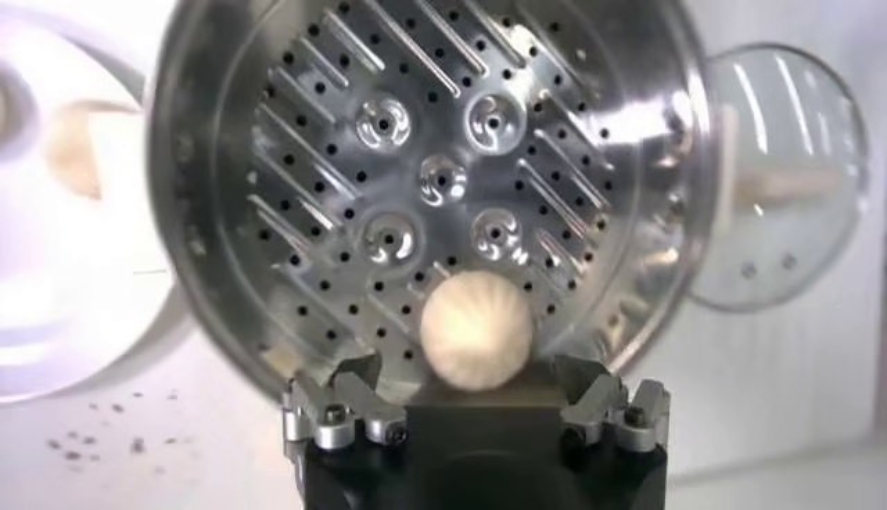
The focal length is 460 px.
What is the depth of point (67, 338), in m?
0.404
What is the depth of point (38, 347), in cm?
40.2
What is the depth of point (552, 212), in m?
0.320
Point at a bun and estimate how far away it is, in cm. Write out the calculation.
Location: (477, 326)
Endpoints: (476, 270), (476, 390)
Size in the image = 390 - 270 = 120 px
Real size ≈ 7.5 cm
Depth = focal length * real size / size in the image = 460 * 7.5 / 120 = 28.8 cm
